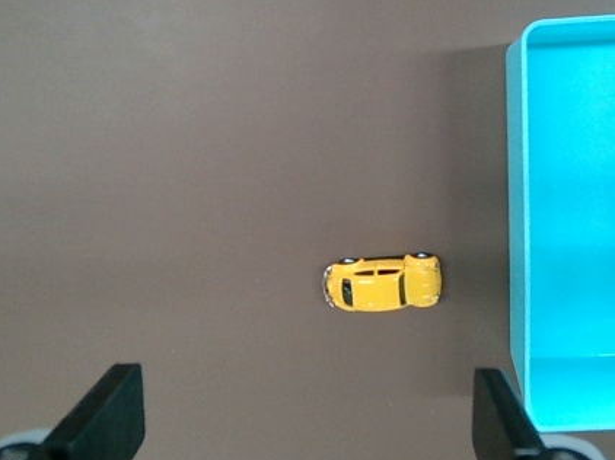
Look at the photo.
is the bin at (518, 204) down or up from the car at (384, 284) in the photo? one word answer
up
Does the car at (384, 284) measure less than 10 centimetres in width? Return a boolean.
true
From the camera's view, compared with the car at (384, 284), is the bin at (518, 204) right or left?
right
